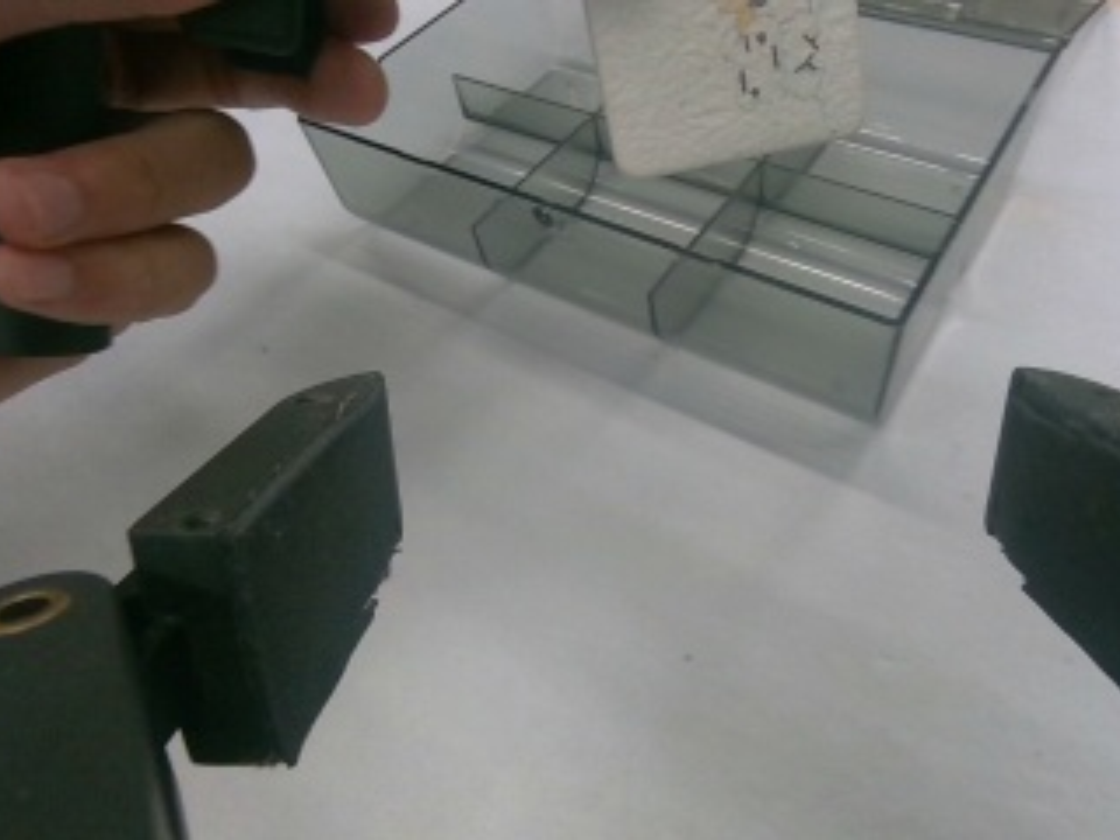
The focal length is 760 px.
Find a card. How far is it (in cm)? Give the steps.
Location: (729, 75)
Edge pixels: (603, 87), (862, 87)
Size in the image = 862 - 603 = 259 px
Real size ~ 5.2 cm
Depth = focal length * real size / size in the image = 760 * 5.2 / 259 = 15.3 cm
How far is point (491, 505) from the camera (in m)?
0.187
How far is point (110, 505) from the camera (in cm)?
19.6
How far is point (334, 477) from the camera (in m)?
0.082
